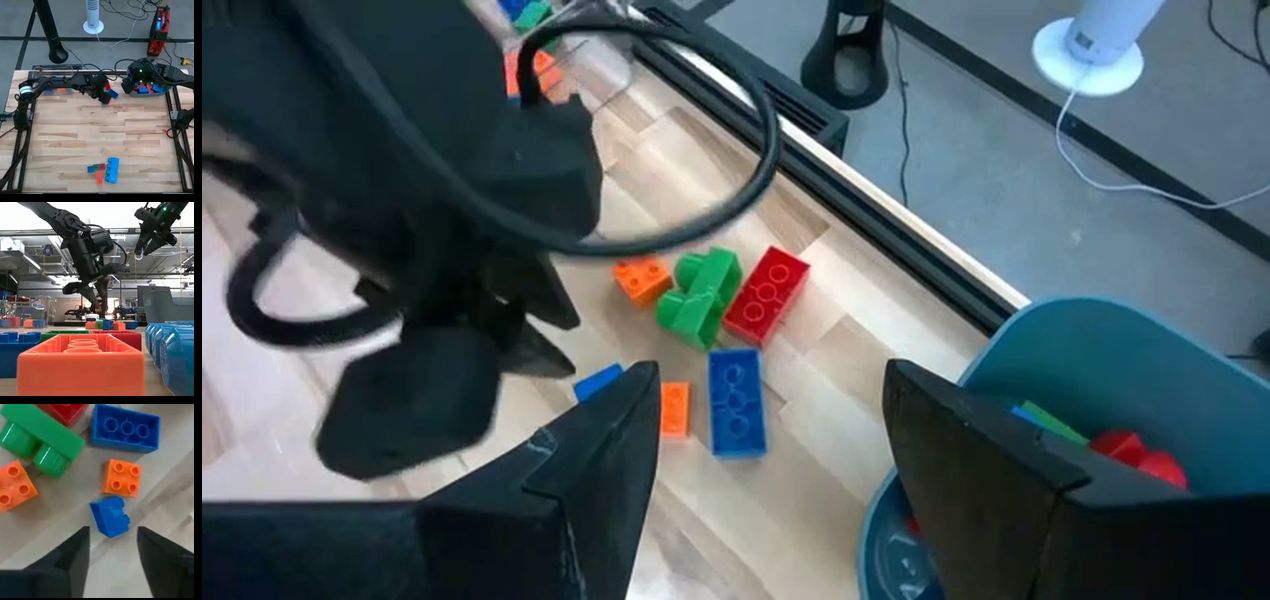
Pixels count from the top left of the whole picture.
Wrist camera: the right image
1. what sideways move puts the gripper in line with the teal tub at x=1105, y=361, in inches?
6.9 inches right
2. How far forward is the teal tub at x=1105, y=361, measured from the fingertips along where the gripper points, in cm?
About 14.4 centimetres
